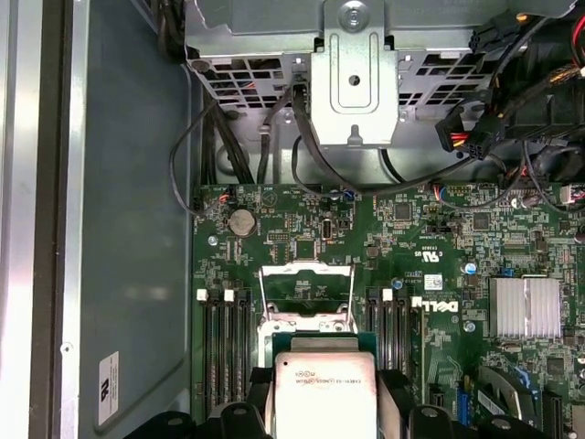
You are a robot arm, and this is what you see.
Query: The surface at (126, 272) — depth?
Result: Around 192 mm.
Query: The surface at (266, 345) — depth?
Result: Around 276 mm.
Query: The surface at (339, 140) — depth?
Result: Around 199 mm.
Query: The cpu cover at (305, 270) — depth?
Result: Around 276 mm.
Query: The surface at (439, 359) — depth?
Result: Around 269 mm.
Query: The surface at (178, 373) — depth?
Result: Around 261 mm.
